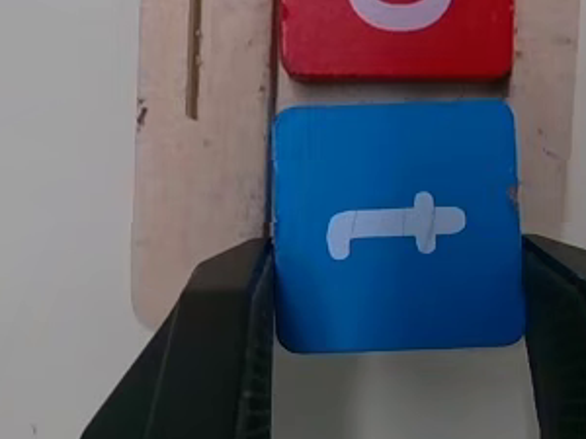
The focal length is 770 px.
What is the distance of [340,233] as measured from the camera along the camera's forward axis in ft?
0.306

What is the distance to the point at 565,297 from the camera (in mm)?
80

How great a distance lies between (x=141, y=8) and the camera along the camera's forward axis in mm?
111

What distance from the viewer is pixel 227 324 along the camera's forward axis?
75 mm

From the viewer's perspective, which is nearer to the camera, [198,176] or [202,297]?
[202,297]

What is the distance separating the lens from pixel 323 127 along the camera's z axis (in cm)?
9.5

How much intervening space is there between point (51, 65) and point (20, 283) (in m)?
0.035

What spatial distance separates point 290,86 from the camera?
109mm

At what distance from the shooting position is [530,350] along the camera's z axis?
0.092 meters

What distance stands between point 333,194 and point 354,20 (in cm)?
2.6

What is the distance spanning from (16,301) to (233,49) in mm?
55

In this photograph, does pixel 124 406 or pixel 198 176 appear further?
pixel 198 176

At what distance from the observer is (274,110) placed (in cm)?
11.1

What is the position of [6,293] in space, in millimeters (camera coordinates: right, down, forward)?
(-46, 12, 126)

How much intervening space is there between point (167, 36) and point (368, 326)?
0.050 metres

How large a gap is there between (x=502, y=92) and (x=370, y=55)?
0.021 metres

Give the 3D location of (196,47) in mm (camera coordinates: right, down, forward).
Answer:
(-14, -25, 110)

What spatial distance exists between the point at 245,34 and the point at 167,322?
1.93 inches

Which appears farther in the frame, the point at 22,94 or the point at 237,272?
the point at 22,94

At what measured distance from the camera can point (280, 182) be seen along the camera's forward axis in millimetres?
95

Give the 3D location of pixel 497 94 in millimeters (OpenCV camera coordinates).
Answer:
(30, -18, 110)
